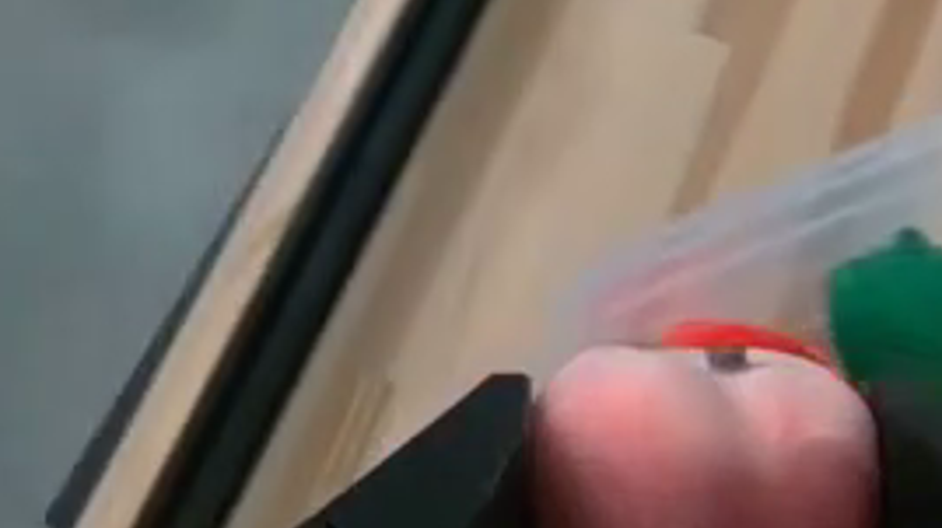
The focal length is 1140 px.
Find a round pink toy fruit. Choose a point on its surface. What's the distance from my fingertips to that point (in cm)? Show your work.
Where the fingertips would meet: pixel (718, 437), depth: about 11.0 cm
Round pink toy fruit: pixel (702, 442), depth: about 9.1 cm
Ahead = object depth - fingertip depth = 9.1 - 11.0 = -1.9 cm
Right of the fingertips: about -0.3 cm
Down from the fingertips: about -0.3 cm
Total distance = sqrt(ahead^2 + right^2 + down^2) = sqrt((-1.9)^2 + (-0.3)^2 + (-0.3)^2) = 1.9 cm
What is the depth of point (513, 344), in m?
0.357
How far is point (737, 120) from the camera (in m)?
0.369
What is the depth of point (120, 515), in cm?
34.8
